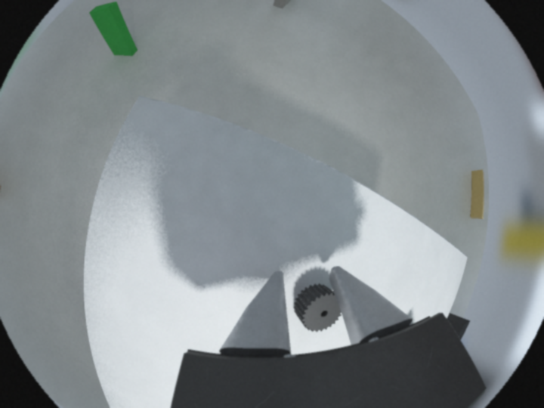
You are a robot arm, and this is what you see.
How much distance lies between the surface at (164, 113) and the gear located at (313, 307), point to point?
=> 16.4 cm
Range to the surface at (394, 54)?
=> 115.8 cm
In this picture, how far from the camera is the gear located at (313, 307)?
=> 10.3 cm
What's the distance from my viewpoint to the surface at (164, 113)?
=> 10.1 cm
